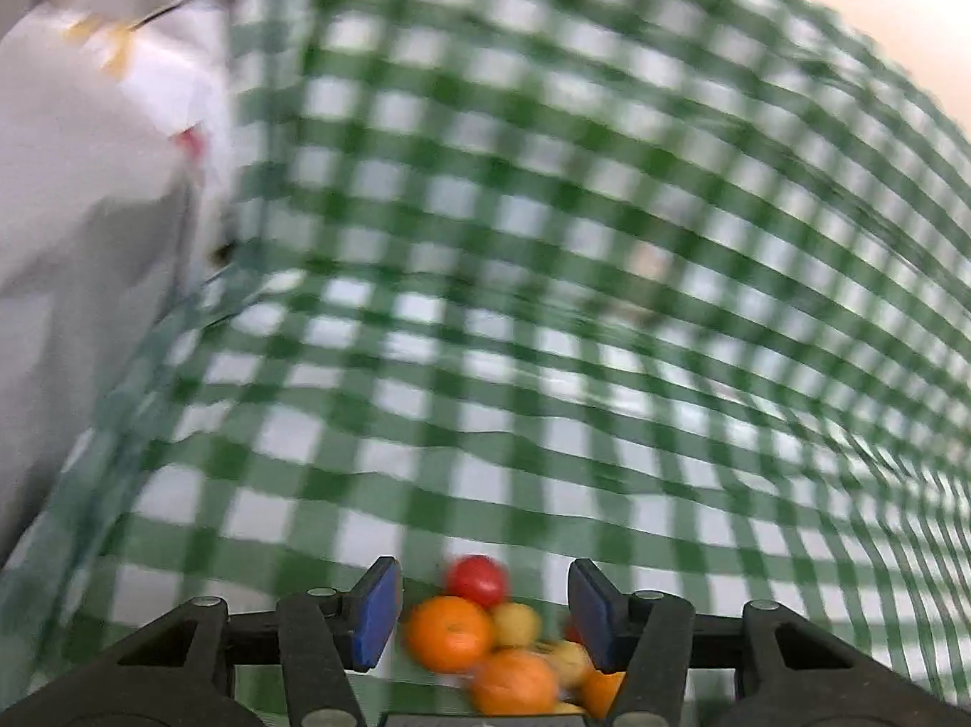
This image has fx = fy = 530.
Could you check which is nearer to the camera, the orange at pixel [449, 632] or the green-and-white checked cloth? the orange
To pick up the orange at pixel [449, 632], how wide is it across? ~3.9 centimetres
Find the real distance, not the image one, between the green-and-white checked cloth at pixel [618, 267] and the orange at pixel [449, 632]. ~35.4 centimetres
